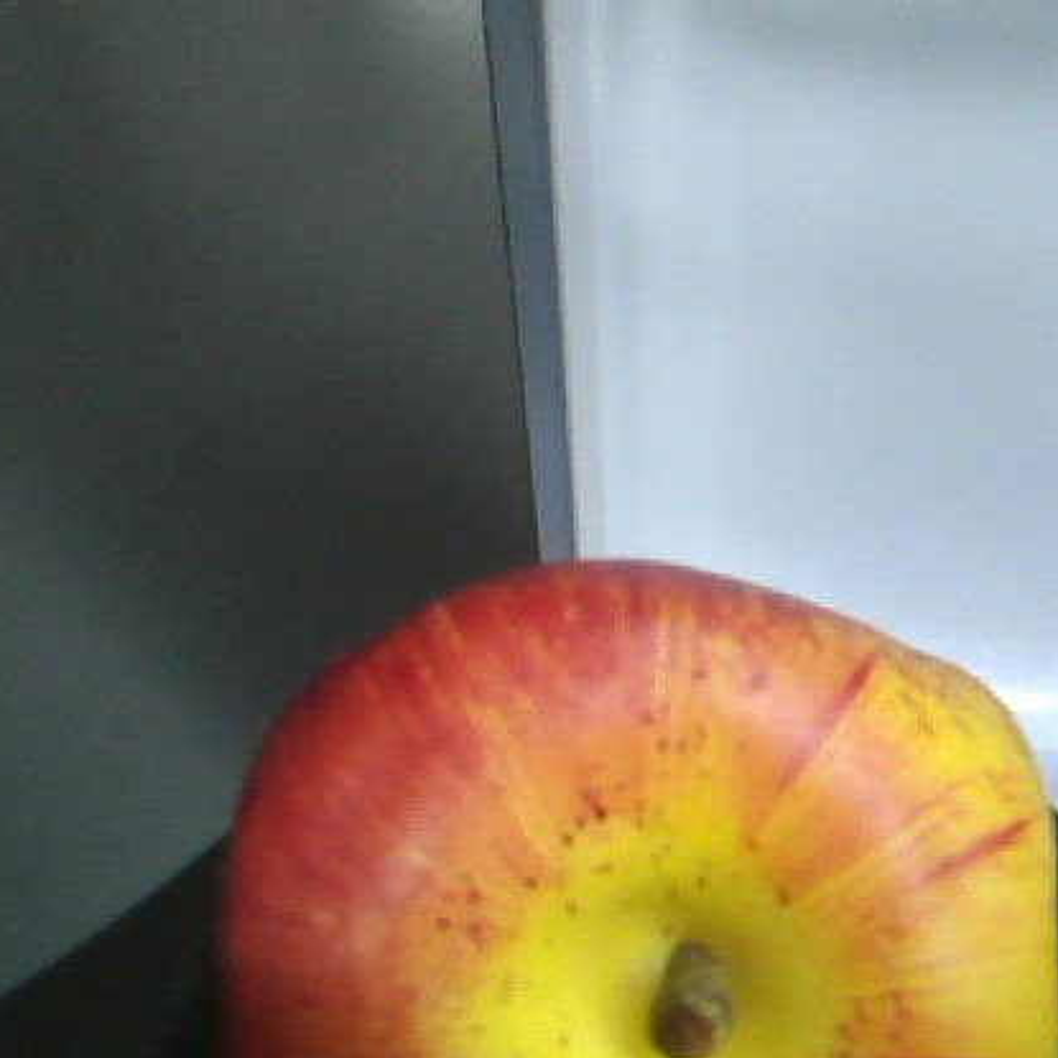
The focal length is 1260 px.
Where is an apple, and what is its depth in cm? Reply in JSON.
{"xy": [646, 891], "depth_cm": 8.4}
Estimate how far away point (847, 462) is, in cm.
49.4
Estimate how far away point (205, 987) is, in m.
0.081
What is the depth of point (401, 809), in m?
0.081
